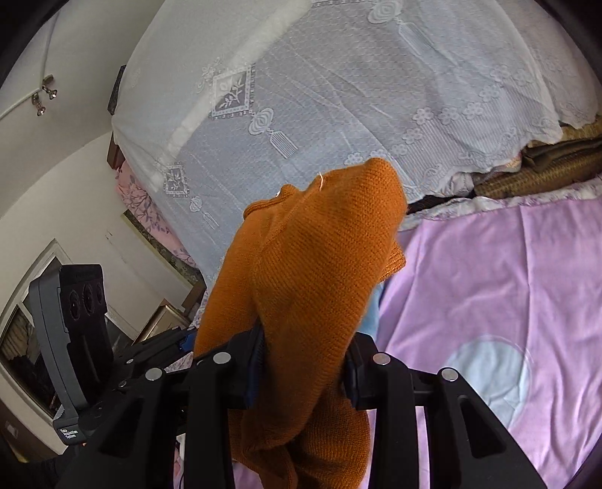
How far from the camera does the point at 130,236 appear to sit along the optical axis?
51.62 inches

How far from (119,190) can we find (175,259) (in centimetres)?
68.0

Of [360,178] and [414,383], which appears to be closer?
[414,383]

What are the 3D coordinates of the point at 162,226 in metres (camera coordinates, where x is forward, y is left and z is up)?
(1.303, 0.914, 0.188)

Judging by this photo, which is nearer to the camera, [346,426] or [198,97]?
[346,426]

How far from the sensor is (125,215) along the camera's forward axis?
1.288 m

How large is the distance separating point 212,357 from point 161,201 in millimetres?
1022

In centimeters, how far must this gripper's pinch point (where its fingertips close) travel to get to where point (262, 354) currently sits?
4.1

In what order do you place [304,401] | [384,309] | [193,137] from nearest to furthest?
[304,401] < [384,309] < [193,137]

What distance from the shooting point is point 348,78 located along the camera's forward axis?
1.302 ft

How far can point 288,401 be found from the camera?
3.40 inches

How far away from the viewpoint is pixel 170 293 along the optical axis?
148.0 cm

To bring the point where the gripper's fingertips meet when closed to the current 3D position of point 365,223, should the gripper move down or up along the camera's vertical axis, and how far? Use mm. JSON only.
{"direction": "up", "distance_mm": 49}

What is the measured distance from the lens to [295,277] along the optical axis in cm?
9.3

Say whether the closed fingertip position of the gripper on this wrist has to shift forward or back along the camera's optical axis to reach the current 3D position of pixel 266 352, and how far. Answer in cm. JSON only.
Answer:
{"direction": "back", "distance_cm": 3.3}

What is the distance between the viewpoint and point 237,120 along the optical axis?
55.1cm

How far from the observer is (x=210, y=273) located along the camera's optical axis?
40.17 inches

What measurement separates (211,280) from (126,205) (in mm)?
977

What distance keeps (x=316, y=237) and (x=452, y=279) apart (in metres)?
0.387

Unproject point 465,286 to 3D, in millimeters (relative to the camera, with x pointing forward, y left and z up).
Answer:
(332, -289, -56)

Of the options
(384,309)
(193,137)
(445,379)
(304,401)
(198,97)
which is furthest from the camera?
(193,137)

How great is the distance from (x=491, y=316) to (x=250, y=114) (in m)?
0.703

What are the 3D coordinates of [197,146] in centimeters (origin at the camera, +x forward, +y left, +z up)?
(63.8, 34.4, 35.6)

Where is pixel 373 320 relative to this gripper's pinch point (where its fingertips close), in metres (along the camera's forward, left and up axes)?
(0.256, -0.126, -0.079)

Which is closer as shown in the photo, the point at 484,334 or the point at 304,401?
the point at 304,401

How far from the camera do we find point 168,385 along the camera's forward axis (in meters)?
0.064
